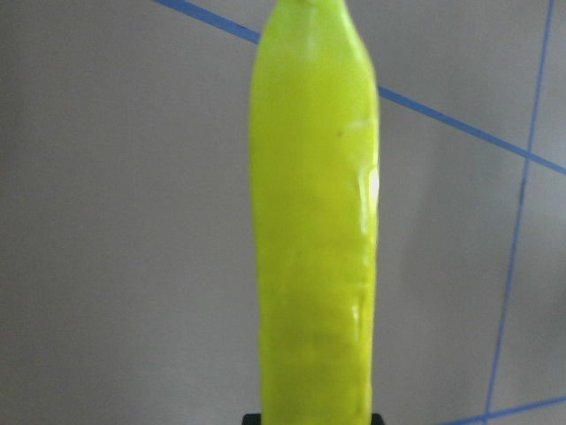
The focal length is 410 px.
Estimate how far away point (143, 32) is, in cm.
30.1
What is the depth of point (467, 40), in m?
0.475
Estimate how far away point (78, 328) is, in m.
0.301
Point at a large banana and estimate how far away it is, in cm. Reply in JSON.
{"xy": [313, 108], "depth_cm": 11.9}
